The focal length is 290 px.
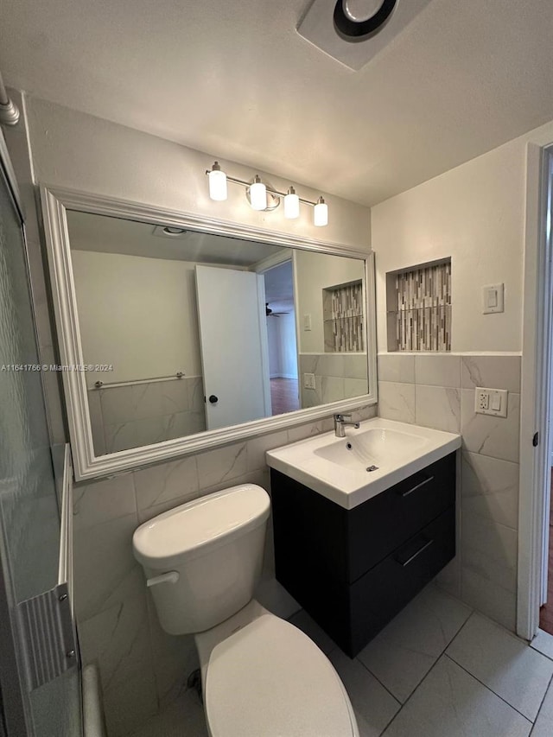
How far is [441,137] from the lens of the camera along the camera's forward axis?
1.12m

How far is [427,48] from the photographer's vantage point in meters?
0.77

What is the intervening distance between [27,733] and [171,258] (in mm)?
1199

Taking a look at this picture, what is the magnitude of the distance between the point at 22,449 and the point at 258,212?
1.18m

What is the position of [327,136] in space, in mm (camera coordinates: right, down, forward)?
(190, -861, 1092)

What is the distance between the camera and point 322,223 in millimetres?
1419

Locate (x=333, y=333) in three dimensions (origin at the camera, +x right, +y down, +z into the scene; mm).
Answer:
(332, -208, 1731)

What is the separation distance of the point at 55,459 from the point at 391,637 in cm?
159

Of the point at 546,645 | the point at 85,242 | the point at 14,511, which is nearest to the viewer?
the point at 14,511

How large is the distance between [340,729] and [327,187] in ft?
6.29

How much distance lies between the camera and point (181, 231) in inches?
45.0

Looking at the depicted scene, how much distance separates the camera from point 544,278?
1.15 m

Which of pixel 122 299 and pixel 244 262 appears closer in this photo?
pixel 122 299

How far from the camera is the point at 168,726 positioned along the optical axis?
3.50ft

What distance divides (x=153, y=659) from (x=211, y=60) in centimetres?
193

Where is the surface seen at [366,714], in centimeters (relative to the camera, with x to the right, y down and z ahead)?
(33, 126, 107)

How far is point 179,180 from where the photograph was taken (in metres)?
1.09

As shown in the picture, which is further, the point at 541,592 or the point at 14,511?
the point at 541,592

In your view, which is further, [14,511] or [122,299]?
[122,299]

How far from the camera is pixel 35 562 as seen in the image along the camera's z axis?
0.43 m

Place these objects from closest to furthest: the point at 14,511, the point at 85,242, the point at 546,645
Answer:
the point at 14,511 → the point at 85,242 → the point at 546,645

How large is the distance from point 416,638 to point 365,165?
2.12 m

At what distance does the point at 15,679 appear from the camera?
0.89ft
